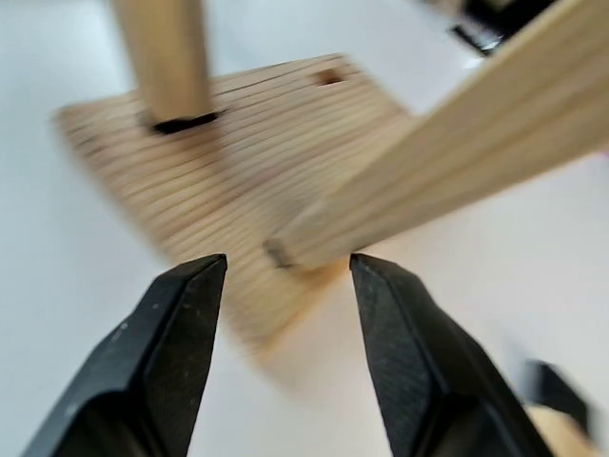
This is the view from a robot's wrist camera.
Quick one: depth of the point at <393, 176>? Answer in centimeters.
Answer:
7.5 cm
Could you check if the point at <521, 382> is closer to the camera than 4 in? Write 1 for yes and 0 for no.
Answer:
0
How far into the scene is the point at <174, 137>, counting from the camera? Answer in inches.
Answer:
6.4 in
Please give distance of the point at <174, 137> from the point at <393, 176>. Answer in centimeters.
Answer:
13.6 cm
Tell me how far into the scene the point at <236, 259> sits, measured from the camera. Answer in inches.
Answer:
5.4 in
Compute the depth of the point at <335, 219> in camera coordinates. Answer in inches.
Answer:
3.8 in
